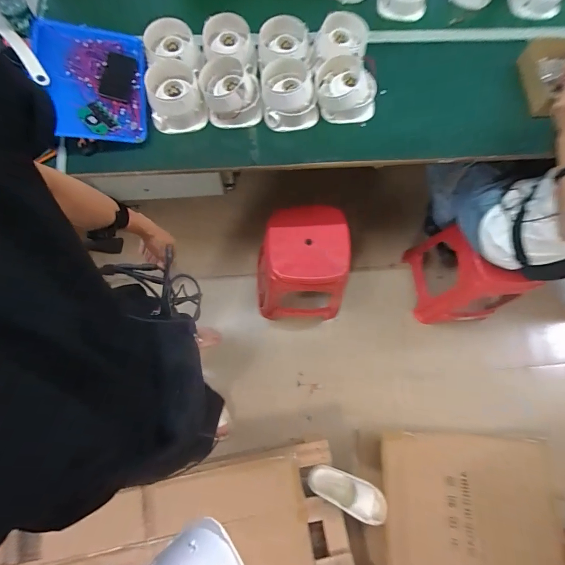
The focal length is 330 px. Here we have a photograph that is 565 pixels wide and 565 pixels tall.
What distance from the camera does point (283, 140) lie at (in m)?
0.875

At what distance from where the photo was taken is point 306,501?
3.753 feet

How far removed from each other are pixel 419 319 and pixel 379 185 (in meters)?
0.606

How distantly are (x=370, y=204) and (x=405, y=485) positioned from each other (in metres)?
1.148

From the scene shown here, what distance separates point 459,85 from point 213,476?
1.427 m

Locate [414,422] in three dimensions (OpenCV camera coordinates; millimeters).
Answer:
(523, 552, 1321)

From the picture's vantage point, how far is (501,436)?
1292 millimetres

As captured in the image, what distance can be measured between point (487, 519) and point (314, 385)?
2.592 feet

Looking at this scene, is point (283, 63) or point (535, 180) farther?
point (535, 180)

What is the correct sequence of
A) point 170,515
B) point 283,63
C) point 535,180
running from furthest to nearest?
point 170,515 > point 535,180 > point 283,63

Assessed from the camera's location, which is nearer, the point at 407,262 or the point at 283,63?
the point at 283,63

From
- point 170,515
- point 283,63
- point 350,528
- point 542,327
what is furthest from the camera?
point 542,327

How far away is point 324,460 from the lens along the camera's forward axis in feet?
3.854

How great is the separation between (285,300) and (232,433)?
1.873 ft

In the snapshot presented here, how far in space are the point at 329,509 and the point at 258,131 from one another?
1215mm

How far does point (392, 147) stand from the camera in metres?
0.919

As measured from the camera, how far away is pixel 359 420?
129.0cm

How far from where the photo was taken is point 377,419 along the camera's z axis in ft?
4.293

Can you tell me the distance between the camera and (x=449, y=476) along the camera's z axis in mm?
1257

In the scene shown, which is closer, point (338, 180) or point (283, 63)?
point (283, 63)

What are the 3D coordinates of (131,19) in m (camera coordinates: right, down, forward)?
(-0.554, -0.966, 1.229)

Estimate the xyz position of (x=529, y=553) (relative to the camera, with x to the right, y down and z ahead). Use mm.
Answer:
(872, 957, 1181)

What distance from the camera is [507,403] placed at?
1348 millimetres
